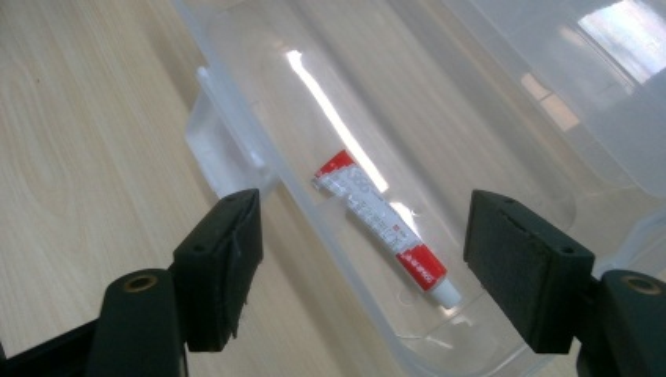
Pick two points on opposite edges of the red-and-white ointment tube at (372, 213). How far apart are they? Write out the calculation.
True span ≈ 13.3 cm
Opposite edges: (326, 163), (455, 305)
Apparent span = √((455 − 326)² + (305 − 163)²) = 192 px
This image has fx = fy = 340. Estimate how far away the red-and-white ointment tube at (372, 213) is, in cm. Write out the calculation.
Depth = focal length × true span / apparent span = 340 × 13.3 / 192 = 23.6 cm
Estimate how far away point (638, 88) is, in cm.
27.8
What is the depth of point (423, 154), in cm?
26.3
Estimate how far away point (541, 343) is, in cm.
7.4
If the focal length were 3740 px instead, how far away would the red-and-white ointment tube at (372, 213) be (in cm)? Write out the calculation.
Depth = focal length × true span / apparent span = 3740 × 13.3 / 192 = 259.1 cm
